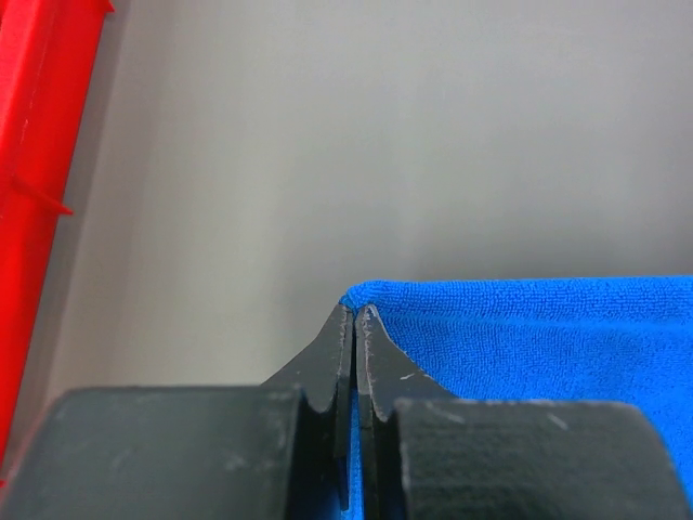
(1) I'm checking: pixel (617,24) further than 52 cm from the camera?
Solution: No
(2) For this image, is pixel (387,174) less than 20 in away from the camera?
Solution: Yes
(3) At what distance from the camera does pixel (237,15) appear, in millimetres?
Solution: About 296 mm
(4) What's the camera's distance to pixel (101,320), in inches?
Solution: About 9.5 in
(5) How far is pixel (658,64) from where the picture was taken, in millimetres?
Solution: About 302 mm
